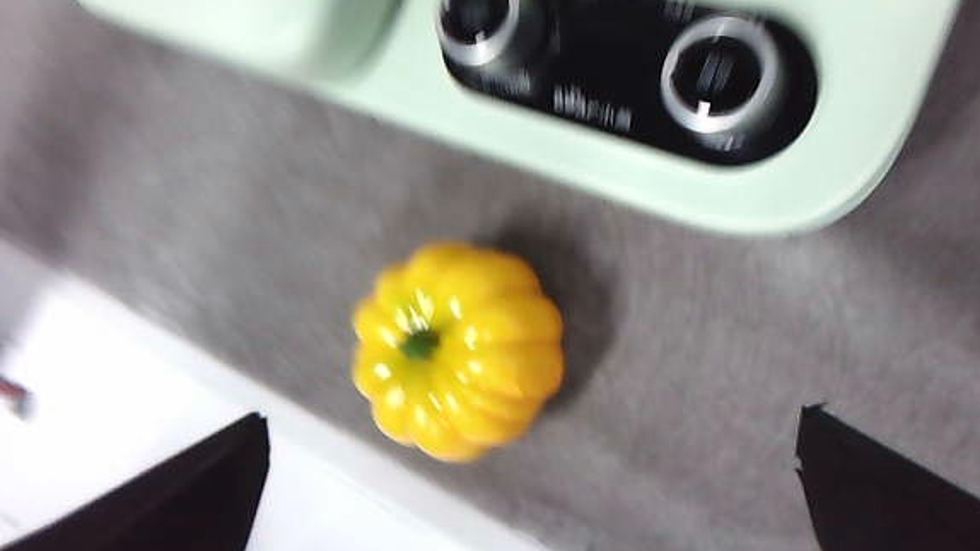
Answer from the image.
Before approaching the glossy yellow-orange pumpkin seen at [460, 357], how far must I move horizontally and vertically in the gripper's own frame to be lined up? Left by 2.7 centimetres; down by 6.4 centimetres.
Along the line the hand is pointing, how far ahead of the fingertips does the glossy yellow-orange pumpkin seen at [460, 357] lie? 14.1 centimetres.
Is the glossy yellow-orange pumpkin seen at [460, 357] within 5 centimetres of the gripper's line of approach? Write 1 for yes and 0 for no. 0
